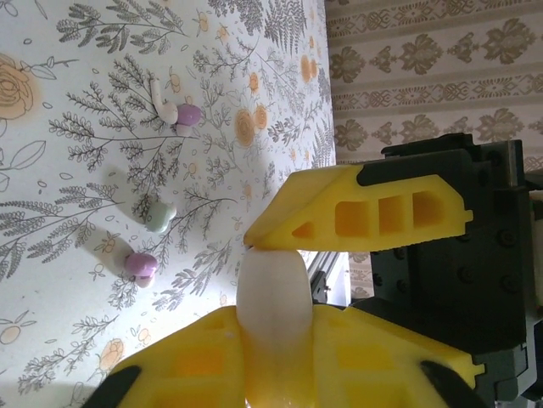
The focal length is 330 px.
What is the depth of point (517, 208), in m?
0.107
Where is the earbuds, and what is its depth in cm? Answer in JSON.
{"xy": [140, 265], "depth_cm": 21.4}
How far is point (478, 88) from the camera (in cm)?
58.4
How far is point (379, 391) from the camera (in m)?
0.056
